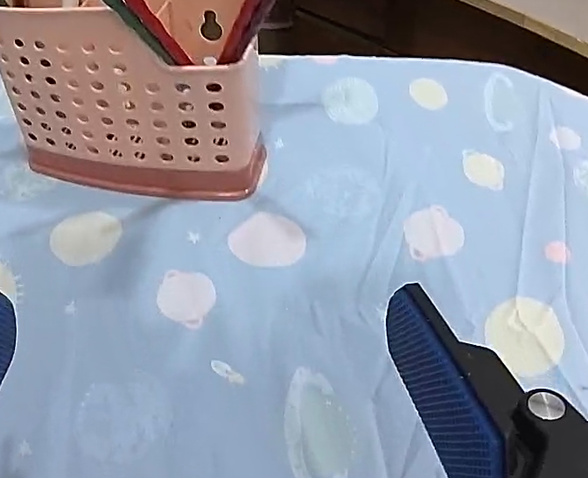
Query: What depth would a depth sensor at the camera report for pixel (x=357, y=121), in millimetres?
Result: Somewhere near 425 mm.
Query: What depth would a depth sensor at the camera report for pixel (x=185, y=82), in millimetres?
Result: Somewhere near 311 mm.
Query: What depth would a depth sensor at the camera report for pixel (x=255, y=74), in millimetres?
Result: Somewhere near 339 mm.
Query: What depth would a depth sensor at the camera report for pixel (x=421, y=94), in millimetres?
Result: Somewhere near 445 mm.
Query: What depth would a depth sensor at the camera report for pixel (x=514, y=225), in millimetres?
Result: Somewhere near 359 mm.
